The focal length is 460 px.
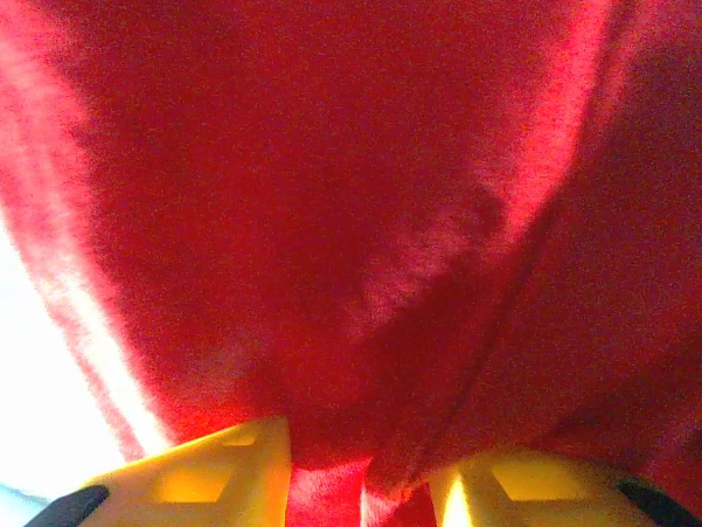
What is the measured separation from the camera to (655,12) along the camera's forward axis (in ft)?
0.15

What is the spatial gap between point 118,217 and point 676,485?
0.10 meters

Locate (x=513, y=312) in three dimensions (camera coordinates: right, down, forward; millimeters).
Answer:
(23, 7, 65)

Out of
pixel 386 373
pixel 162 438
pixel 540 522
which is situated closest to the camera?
pixel 540 522

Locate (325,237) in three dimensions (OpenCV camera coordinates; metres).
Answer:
(-0.004, -0.004, 0.070)

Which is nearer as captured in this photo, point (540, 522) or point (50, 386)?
point (540, 522)

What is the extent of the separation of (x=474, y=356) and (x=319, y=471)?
44mm

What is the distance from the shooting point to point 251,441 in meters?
0.08

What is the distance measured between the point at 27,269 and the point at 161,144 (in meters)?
0.04

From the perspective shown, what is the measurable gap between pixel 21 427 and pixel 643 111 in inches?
6.41

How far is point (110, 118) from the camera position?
6.8 cm

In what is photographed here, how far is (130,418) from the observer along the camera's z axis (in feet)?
0.34

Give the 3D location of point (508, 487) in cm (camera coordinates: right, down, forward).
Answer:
(2.4, 3.5, 7.0)

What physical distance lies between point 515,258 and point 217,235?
1.82 inches

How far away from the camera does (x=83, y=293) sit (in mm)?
84

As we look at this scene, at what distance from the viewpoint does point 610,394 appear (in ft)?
0.22

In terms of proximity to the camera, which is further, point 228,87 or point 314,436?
point 314,436

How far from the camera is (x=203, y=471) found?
7.1 centimetres

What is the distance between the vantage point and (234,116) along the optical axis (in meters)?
0.06

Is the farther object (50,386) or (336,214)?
(50,386)

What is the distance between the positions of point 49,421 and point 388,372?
0.337 ft

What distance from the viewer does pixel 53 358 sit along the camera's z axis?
106mm

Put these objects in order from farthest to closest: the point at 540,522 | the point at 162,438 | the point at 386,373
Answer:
1. the point at 162,438
2. the point at 386,373
3. the point at 540,522
